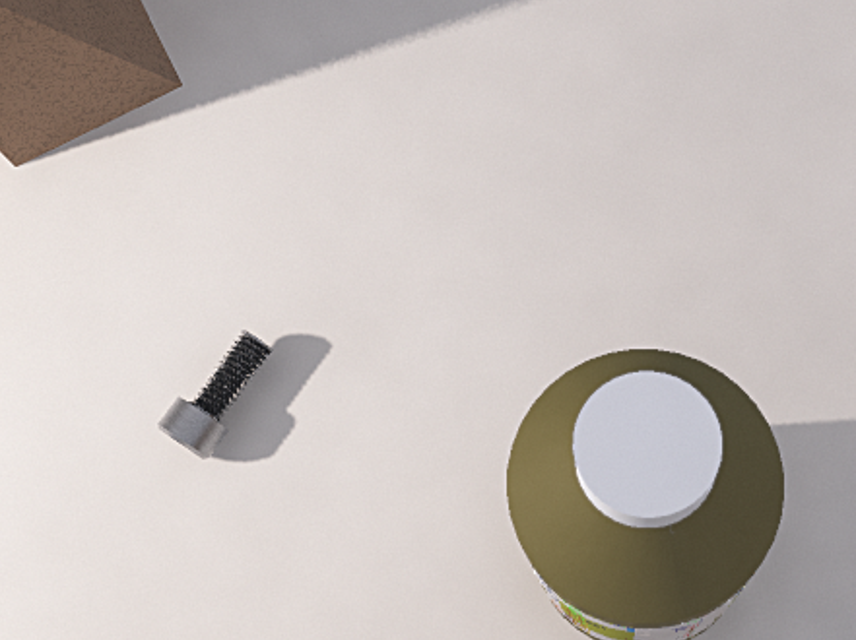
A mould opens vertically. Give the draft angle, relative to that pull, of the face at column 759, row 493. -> Approx. 36°.
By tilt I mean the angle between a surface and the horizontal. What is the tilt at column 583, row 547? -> Approx. 54°.
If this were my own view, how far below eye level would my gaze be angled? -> Approx. 70°.
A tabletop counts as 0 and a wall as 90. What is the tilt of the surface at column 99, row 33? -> Approx. 68°.
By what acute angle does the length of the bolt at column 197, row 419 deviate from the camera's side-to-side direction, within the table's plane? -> Approx. 55°.
